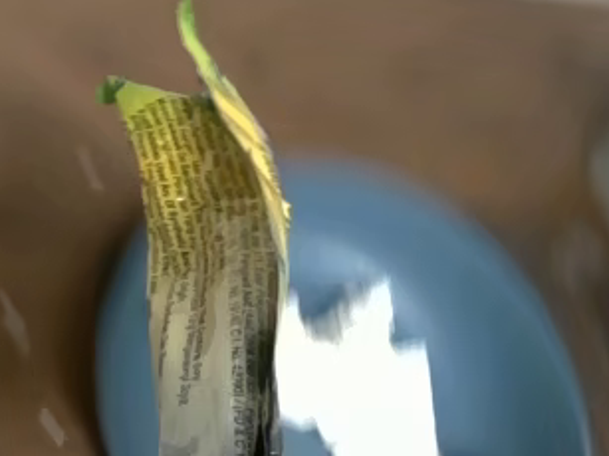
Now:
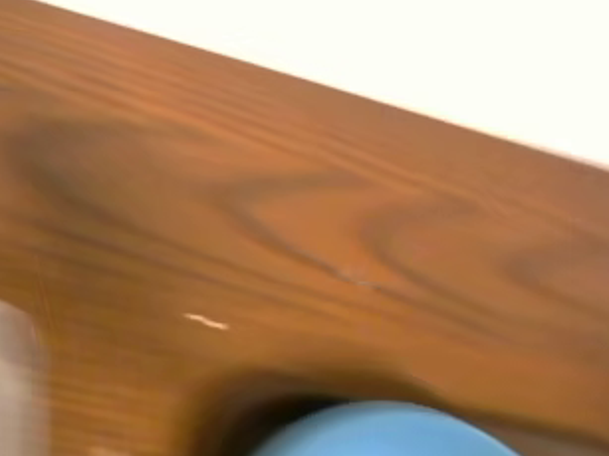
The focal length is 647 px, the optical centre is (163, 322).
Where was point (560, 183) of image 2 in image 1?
[428, 0]
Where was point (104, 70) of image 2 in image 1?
out of view
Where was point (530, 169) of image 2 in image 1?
out of view
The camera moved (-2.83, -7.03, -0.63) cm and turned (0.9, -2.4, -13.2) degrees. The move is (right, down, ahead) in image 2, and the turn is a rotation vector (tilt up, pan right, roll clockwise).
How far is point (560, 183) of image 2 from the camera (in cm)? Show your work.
Match in image 1: (428, 0)
Lens distortion: small
Corrected for the turn = (428, 0) rotated by (-0.9, 2.4, 13.2) degrees = (525, 79)
Shift in y = 79 - 183 = -104 px
Pixels from centre = 79 - 322 = -243 px
Depth = (focal length · move down - pixels from centre · move ahead) / shift = (647 · (-7.03) - (-243) · (-0.63)) / (-104) = (-4548.41 - 153.09) / (-104) = -4701.5 / (-104) = 45.2 cm
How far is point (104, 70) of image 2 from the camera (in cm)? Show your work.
Match in image 1: out of view, so can't triangulate
Estimated depth ≈ 35.8 cm
